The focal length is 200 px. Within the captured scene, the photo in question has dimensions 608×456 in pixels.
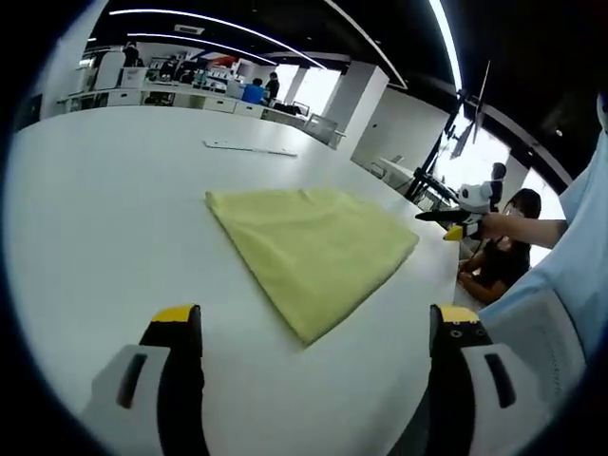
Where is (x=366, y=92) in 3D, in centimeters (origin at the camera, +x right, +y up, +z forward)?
(117.5, 291.9, 368.9)

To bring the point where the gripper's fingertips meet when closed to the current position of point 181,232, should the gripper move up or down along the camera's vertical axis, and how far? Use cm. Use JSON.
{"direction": "up", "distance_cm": 4.1}

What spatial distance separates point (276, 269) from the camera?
19.6cm

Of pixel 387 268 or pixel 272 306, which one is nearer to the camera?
pixel 272 306

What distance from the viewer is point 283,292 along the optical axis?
0.575ft

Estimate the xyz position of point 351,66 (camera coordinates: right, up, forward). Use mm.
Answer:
(929, 3813, 3699)

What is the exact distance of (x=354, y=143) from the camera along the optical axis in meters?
4.564

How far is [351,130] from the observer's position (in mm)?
4195

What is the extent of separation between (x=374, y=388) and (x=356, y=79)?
16.617ft

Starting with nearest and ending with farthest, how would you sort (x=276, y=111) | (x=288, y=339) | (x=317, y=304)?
1. (x=288, y=339)
2. (x=317, y=304)
3. (x=276, y=111)

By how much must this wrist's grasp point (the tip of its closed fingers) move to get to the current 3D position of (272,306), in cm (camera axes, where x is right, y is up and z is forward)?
(-3.3, -2.1, 3.5)

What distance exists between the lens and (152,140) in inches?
12.22

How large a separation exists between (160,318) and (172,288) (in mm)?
66

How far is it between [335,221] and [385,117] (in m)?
5.385

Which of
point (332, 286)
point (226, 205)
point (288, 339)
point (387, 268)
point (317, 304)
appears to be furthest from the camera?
point (387, 268)

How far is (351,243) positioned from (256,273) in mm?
164

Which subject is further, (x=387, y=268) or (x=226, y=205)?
(x=387, y=268)

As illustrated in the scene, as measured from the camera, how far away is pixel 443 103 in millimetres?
3424

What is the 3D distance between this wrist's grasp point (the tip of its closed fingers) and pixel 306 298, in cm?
6.0

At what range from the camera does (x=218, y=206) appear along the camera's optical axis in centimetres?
23.3

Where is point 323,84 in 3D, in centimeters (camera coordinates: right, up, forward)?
(28.8, 410.5, 488.9)

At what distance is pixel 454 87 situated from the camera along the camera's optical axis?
2.533 m

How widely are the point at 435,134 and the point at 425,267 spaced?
16.327ft

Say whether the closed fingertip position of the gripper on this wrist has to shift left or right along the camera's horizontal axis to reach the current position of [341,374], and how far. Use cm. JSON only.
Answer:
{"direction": "right", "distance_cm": 2.5}

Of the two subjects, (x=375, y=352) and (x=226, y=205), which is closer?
(x=375, y=352)

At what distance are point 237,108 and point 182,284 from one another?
243.9 centimetres

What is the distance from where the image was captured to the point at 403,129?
14.187ft
